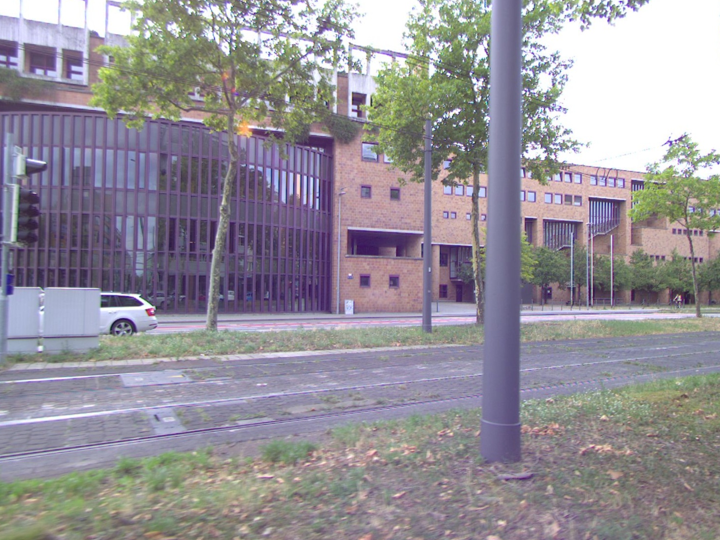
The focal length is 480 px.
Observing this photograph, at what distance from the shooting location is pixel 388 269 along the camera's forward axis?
37798mm

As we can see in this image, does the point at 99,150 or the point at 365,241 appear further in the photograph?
the point at 365,241

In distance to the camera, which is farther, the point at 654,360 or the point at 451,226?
the point at 451,226

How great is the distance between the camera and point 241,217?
105ft

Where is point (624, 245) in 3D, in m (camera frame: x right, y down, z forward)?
(42.21, -3.66, 77.19)

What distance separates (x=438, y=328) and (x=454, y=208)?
53394 mm

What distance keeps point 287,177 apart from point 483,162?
3124cm

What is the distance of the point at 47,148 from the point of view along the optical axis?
94.7 feet

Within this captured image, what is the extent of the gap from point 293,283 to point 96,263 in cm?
1231

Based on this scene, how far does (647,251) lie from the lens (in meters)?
79.0

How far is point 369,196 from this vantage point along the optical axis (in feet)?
123

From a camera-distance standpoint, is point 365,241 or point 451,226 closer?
point 365,241

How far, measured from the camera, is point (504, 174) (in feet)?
12.9

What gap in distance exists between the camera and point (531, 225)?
238ft

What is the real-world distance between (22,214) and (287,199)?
81.3 feet

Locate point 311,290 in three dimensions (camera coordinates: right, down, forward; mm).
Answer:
(-3550, 1414, 35442)

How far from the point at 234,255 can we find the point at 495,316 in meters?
29.4

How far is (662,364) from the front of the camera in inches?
414

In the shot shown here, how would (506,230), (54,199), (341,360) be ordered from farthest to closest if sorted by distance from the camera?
1. (54,199)
2. (341,360)
3. (506,230)

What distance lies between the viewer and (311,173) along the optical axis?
117 feet

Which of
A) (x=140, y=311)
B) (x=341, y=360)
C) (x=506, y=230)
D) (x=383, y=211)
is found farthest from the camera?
(x=383, y=211)

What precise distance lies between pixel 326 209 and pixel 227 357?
26943mm

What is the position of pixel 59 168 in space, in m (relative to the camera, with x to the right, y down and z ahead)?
(-17.85, -5.79, 28.91)
